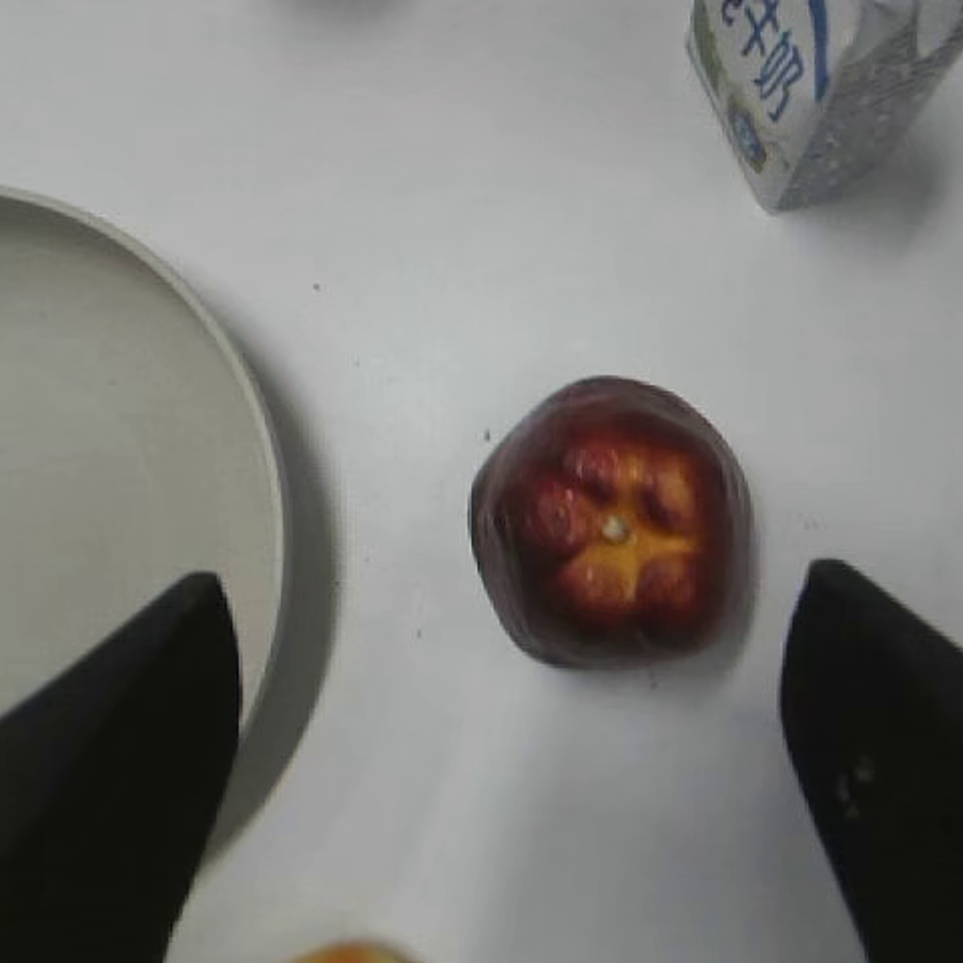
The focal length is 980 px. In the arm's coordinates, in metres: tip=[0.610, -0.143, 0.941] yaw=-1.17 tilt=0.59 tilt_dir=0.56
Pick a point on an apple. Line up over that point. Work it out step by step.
Apple: pixel (616, 522)
Where the gripper would land: (550, 630)
Error right in the image ≈ 0.014 m
Error up in the image ≈ 0.020 m
Image right, in the arm's axes = (cos(yaw), sin(yaw)) = (cos(-1.17), sin(-1.17)) = (0.390, -0.921)
Image up, in the arm's axes = (-sin(yaw), cos(yaw)) = (0.921, 0.390)
Move = error right × image right + error up × image up = 0.014 × (0.390, -0.921) + 0.020 × (0.921, 0.390) = (0.024, -0.005) m
New position = tip + move = (0.610, -0.143) + (0.024, -0.005) = (0.634, -0.148) m
Distance to move = √(0.024² + (-0.005)²) = 0.025 m
Lined up to begin with (within 0.02 m)? 0.025 ≥ 0.02, so no
